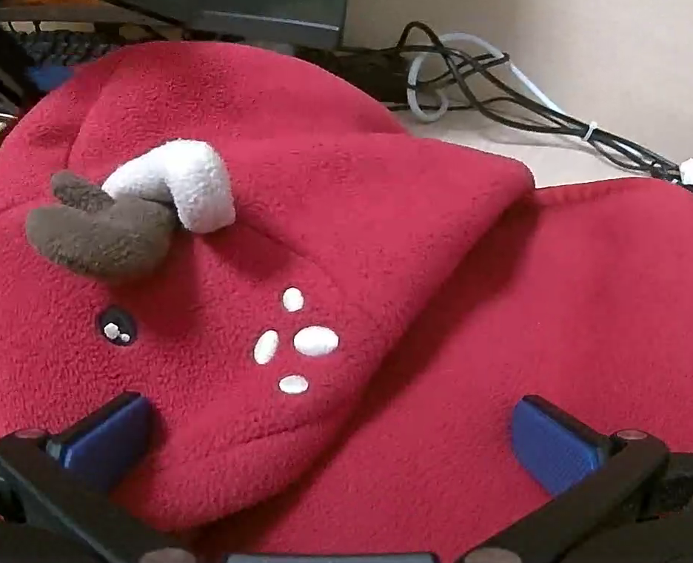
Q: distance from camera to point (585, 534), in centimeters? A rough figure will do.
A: 6 centimeters.
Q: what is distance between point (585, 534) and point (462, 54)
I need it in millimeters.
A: 497 millimeters.
